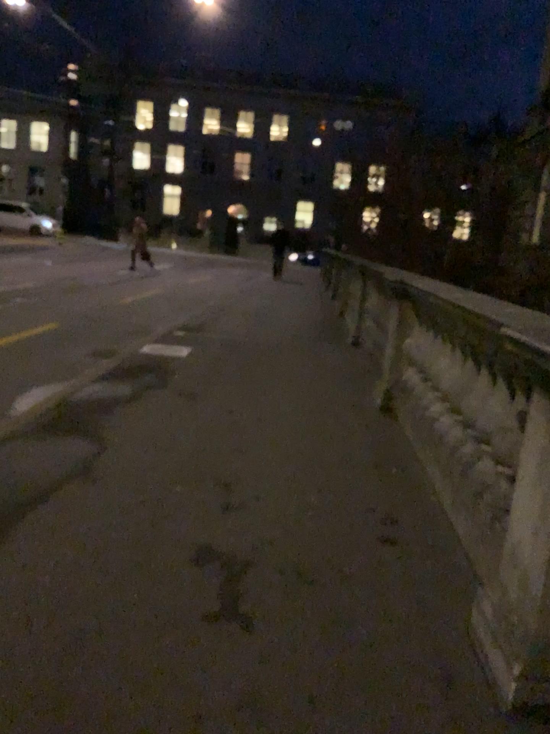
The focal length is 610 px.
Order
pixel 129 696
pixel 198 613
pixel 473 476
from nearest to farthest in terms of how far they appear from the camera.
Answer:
pixel 129 696, pixel 198 613, pixel 473 476

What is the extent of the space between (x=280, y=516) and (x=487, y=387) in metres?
1.14

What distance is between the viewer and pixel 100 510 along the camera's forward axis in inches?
112

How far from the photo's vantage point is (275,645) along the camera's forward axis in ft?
6.51

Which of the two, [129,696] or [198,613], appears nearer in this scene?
[129,696]

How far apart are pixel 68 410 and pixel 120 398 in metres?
0.44

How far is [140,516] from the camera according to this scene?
9.22ft

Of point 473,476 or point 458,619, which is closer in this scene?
point 458,619

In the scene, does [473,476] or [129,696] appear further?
[473,476]

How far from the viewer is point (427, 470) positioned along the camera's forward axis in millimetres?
3473

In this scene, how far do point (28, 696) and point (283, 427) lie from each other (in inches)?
106

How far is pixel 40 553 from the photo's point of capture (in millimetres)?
2439

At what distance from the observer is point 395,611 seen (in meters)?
2.22

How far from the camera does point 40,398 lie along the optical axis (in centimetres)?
473

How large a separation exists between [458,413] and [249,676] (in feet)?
6.10

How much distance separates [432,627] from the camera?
2.14m

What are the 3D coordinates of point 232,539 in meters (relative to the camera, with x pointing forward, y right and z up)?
(2.65, -0.18, -0.78)

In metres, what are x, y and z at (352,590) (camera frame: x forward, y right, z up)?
(2.33, 0.30, -0.88)

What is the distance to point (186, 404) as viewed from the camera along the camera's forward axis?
4660 millimetres

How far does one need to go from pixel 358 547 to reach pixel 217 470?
1046 millimetres

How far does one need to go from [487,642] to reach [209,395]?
325 centimetres

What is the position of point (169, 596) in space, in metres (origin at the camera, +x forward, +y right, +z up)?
(2.20, -0.38, -0.85)

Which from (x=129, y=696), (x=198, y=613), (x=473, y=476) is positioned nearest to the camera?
(x=129, y=696)
